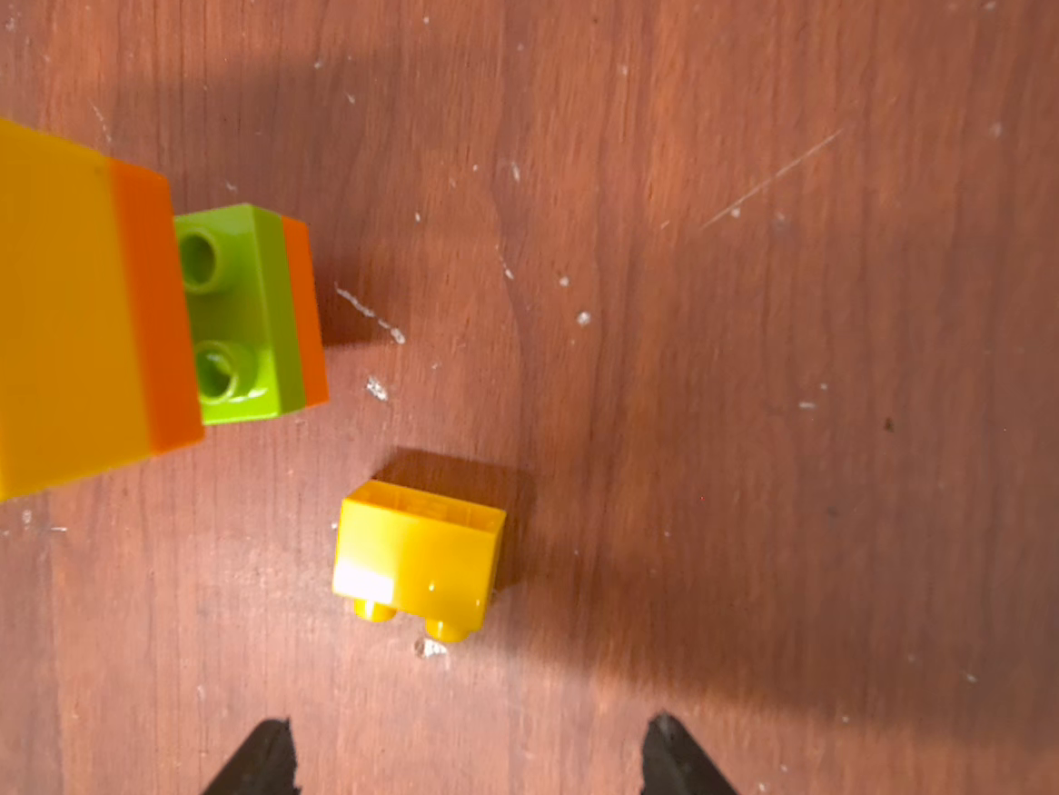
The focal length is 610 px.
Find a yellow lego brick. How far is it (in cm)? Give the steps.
Pixel: (420, 545)
Endpoints: (337, 543), (493, 580)
Size in the image = √((493 − 337)² + (580 − 543)²) = 160 px
Actual size ≈ 3.1 cm
Distance from the camera = focal length × actual size / size in the image = 610 × 3.1 / 160 = 11.8 cm
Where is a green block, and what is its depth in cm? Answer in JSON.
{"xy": [232, 239], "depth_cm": 9.3}
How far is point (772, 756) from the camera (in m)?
0.12
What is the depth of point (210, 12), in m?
0.13
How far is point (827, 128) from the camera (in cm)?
10.8
